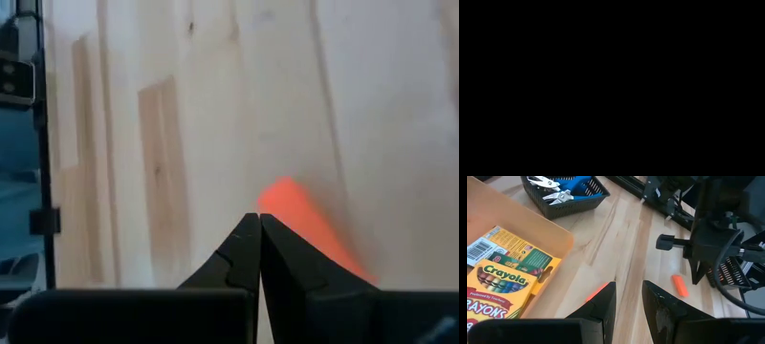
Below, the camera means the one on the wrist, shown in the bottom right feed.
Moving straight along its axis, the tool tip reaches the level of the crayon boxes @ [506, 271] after 9.2cm.
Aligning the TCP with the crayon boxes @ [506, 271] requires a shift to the left.
